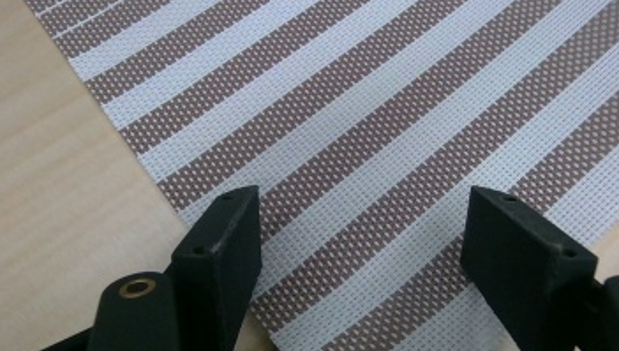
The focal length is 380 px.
Estimate, in the real 3D scene, the distance from the surface at (404,210) to the flat mat at (380,92).
A: 0.024 m
B: 0.040 m
Answer: B
Estimate, in the real 3D scene, the distance from the surface at (311,297) to the surface at (552,265).
A: 0.062 m
B: 0.103 m
Answer: A
Estimate, in the real 3D scene, the distance from the surface at (503,288) to the surface at (96,196).
A: 0.114 m
B: 0.063 m
Answer: A
Estimate, in the real 3D scene, the distance from the surface at (92,23) to the surface at (50,187).
A: 0.107 m
B: 0.061 m
Answer: B
Find the depth of the flat mat at (380,92).
A: 0.055 m
B: 0.186 m
C: 0.124 m
D: 0.083 m
Answer: C
From this vantage point, how far off is the surface at (503,288)?
A: 0.034 m
B: 0.050 m
C: 0.074 m
Answer: C
